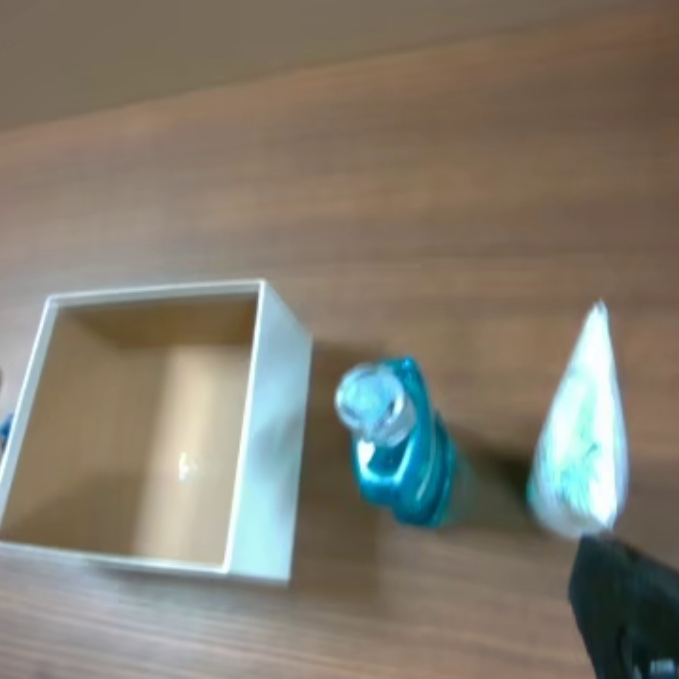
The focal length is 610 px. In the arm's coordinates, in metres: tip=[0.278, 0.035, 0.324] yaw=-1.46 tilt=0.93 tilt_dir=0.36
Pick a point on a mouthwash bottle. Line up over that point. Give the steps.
Mouthwash bottle: pixel (410, 470)
Spot straight below the gripper: (459, 621)
Error right in the picture: about -0.009 m
Error up in the picture: about 0.067 m
Picture right, in the arm's axes = (cos(yaw), sin(yaw)) = (cos(-1.46), sin(-1.46)) = (0.111, -0.994)
Picture up, in the arm's axes = (-sin(yaw), cos(yaw)) = (0.994, 0.111)
Move = error right * picture right + error up * picture up = -0.009 * (0.111, -0.994) + 0.067 * (0.994, 0.111) = (0.066, 0.016) m
Target = tip + move = (0.278, 0.035) + (0.066, 0.016) = (0.344, 0.051) m
Length of the move = sqrt(0.066^2 + 0.016^2) = 0.068 m
Lined up already (within 0.02 m)? 0.068 >= 0.02, so no
